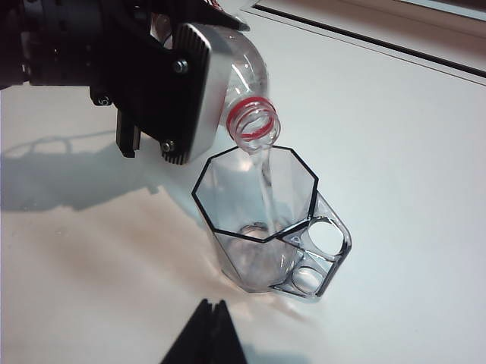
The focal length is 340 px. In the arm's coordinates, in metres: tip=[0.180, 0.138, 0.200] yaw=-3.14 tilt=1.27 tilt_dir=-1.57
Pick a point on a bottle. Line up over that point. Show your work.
Bottle: at (250, 120)
Where the gripper would land: below the image
Offset right in the image ≈ 0.008 m
Offset up in the image ≈ 0.135 m
Image right, in the arm's axes = (cos(yaw), sin(yaw)) = (cos(-3.14), sin(-3.14)) = (-1.000, -0.002)
Image up, in the arm's axes = (-sin(yaw), cos(yaw)) = (0.002, -1.000)
Move = offset right * image right + offset up * image up = 0.008 * (-1.000, -0.002) + 0.135 * (0.002, -1.000) = (-0.008, -0.135) m
New position = tip + move = (0.180, 0.138) + (-0.008, -0.135) = (0.172, 0.003) m
Distance to move = sqrt((-0.008)^2 + (-0.135)^2) = 0.135 m
Lined up before moving (within 0.02 m)? 0.135 >= 0.02, so no
